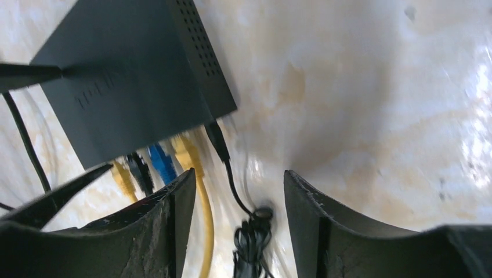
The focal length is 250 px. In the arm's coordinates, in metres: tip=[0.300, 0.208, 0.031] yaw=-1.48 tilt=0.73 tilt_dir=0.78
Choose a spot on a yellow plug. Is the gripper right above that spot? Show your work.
Yellow plug: pixel (122, 176)
Going straight down, the gripper lands at: (252, 165)
Error right in the image ≈ -0.115 m
Error up in the image ≈ -0.031 m
Image right, in the arm's axes = (cos(yaw), sin(yaw)) = (cos(-1.48), sin(-1.48)) = (0.091, -0.996)
Image up, in the arm's axes = (-sin(yaw), cos(yaw)) = (0.996, 0.091)
Move = error right × image right + error up × image up = -0.115 × (0.091, -0.996) + (-0.031) × (0.996, 0.091) = (-0.041, 0.112) m
Target = tip + move = (0.300, 0.208) + (-0.041, 0.112) = (0.259, 0.320) m
Distance to move = √((-0.041)² + 0.112²) = 0.119 m
Lined up (within 0.02 m)? 0.119 ≥ 0.02, so no
